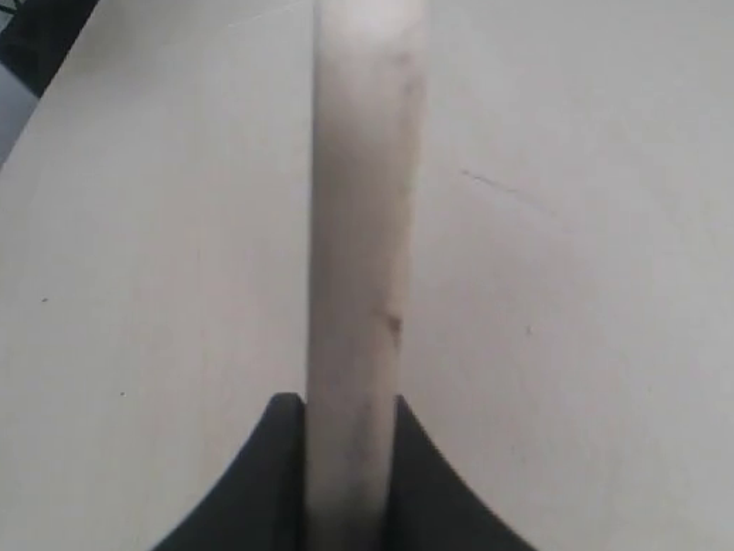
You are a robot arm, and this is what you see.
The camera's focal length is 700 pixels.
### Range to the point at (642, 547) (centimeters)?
about 22cm

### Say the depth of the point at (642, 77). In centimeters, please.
about 40cm

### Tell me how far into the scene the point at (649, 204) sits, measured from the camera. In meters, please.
about 0.33m

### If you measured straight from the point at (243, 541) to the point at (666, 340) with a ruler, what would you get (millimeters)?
about 233mm

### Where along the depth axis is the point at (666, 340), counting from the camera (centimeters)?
about 27cm

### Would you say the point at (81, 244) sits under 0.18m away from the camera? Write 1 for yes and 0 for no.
0

